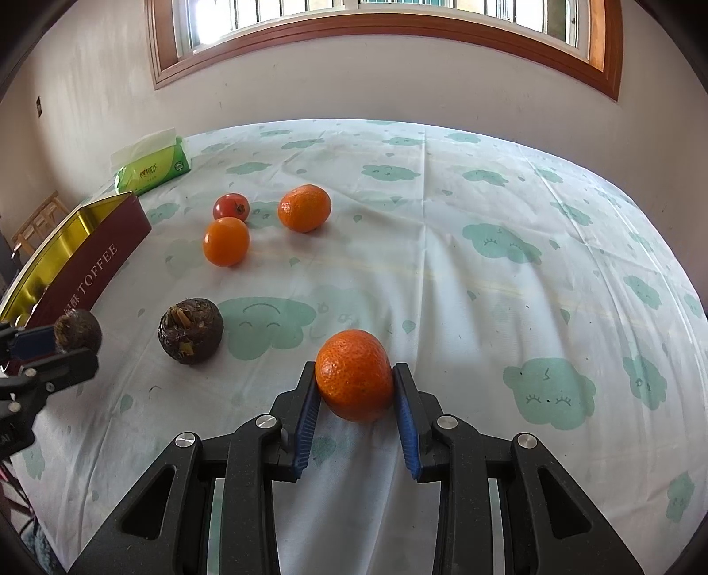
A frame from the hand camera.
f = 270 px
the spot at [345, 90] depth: 58 cm
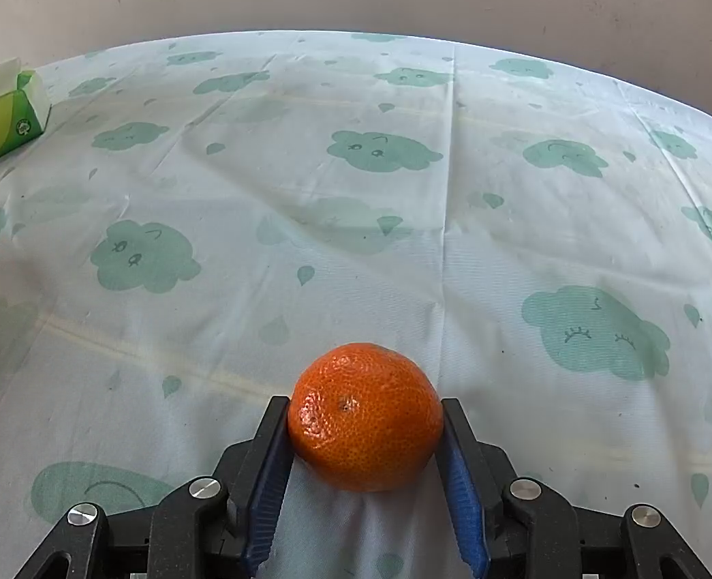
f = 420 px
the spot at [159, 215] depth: 20 cm
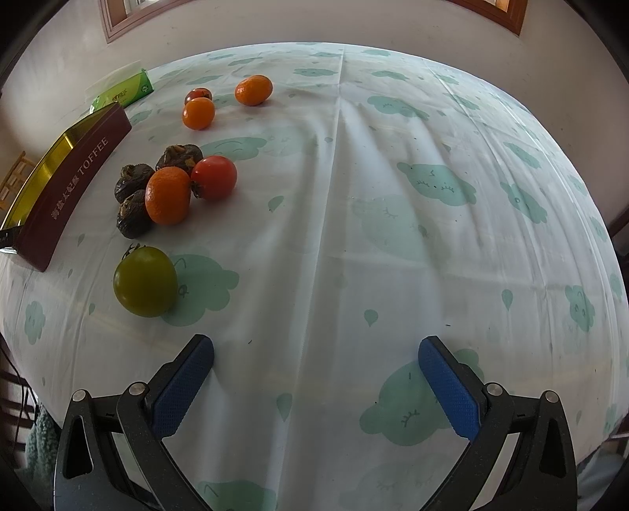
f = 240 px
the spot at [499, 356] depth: 10 cm
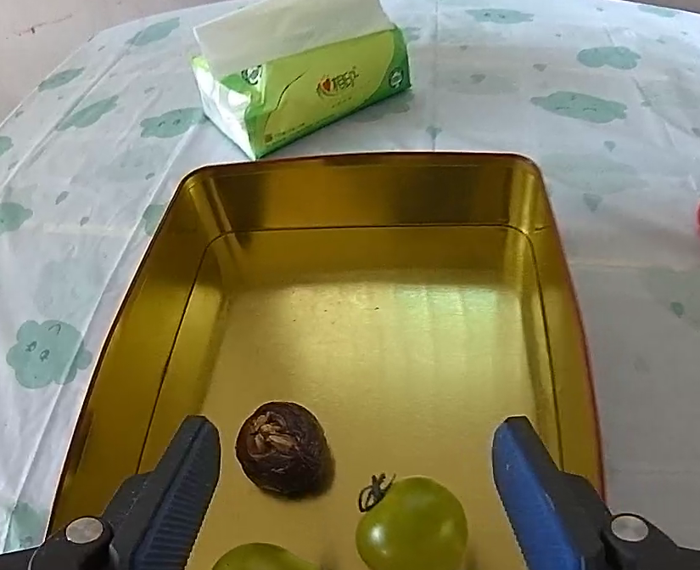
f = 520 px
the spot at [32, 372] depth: 25 cm
